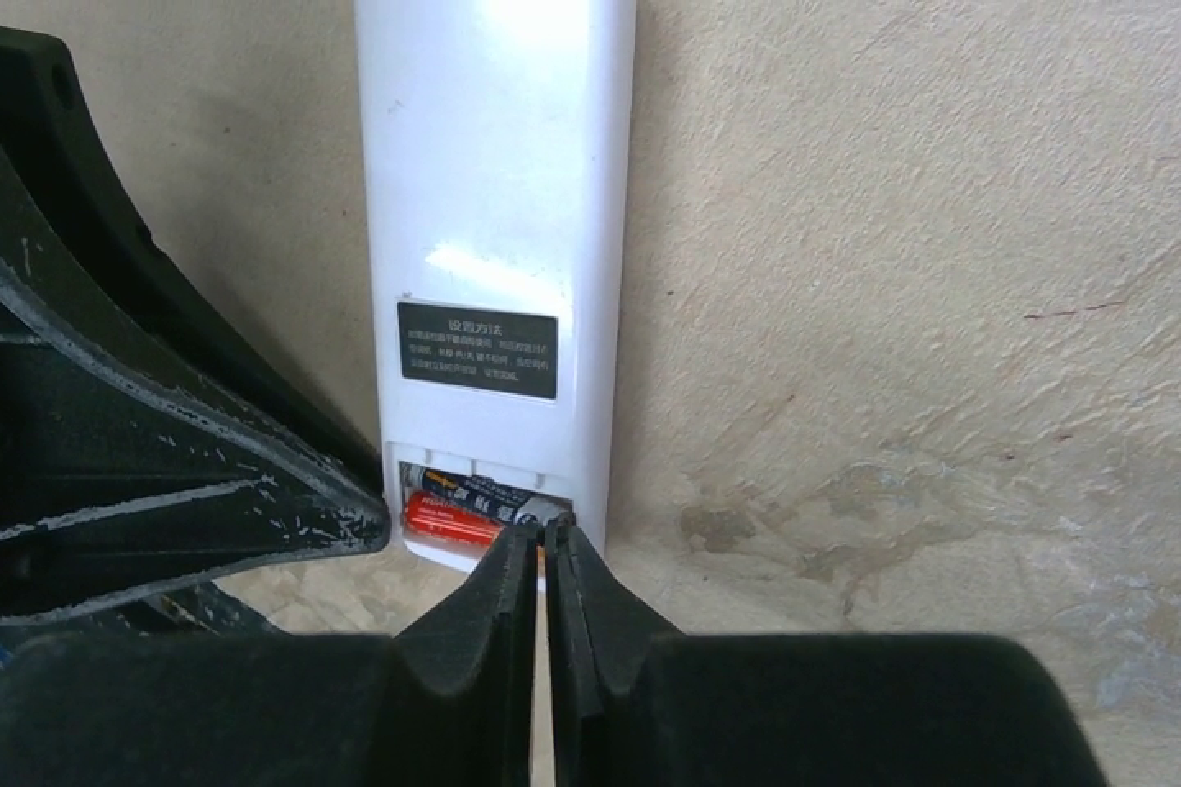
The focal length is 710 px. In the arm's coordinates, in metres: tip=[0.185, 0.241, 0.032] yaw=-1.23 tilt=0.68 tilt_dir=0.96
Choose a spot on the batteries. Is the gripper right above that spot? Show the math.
Batteries: pixel (469, 500)
Spot straight below the gripper: (582, 491)
Gap right in the picture ≈ -0.021 m
Gap up in the picture ≈ 0.000 m
Picture right, in the arm's axes = (cos(yaw), sin(yaw)) = (cos(-1.23), sin(-1.23)) = (0.334, -0.942)
Picture up, in the arm's axes = (-sin(yaw), cos(yaw)) = (0.942, 0.334)
Move = gap right × picture right + gap up × picture up = -0.021 × (0.334, -0.942) + 0.000 × (0.942, 0.334) = (-0.007, 0.020) m
New position = tip + move = (0.185, 0.241) + (-0.007, 0.020) = (0.178, 0.261) m
Distance to move = √((-0.007)² + 0.020²) = 0.021 m
Lined up (within 0.02 m)? 0.021 ≥ 0.02, so no
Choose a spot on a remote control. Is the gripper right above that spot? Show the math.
Remote control: pixel (489, 197)
Spot straight below the gripper: (582, 491)
Gap right in the picture ≈ -0.012 m
Gap up in the picture ≈ 0.067 m
Picture right, in the arm's axes = (cos(yaw), sin(yaw)) = (cos(-1.23), sin(-1.23)) = (0.334, -0.942)
Picture up, in the arm's axes = (-sin(yaw), cos(yaw)) = (0.942, 0.334)
Move = gap right × picture right + gap up × picture up = -0.012 × (0.334, -0.942) + 0.067 × (0.942, 0.334) = (0.059, 0.034) m
New position = tip + move = (0.185, 0.241) + (0.059, 0.034) = (0.244, 0.275) m
Distance to move = √(0.059² + 0.034²) = 0.068 m
Lined up (within 0.02 m)? 0.068 ≥ 0.02, so no
